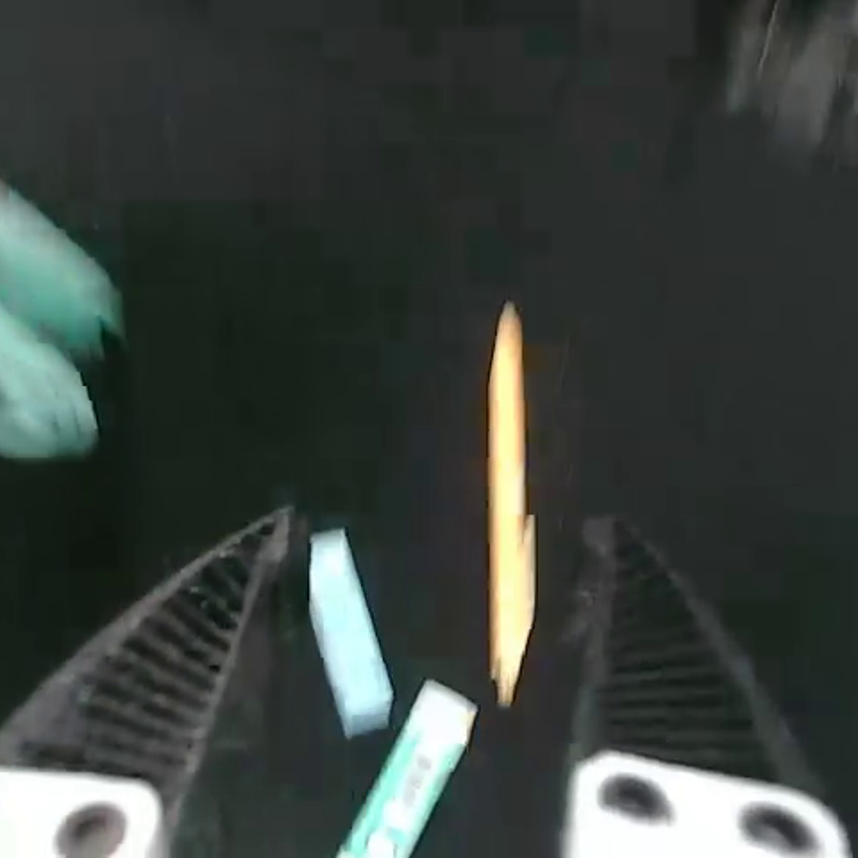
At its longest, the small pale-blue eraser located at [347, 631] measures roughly 71 mm.
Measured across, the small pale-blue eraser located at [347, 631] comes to 20 mm.
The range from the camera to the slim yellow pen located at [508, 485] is 316 mm.
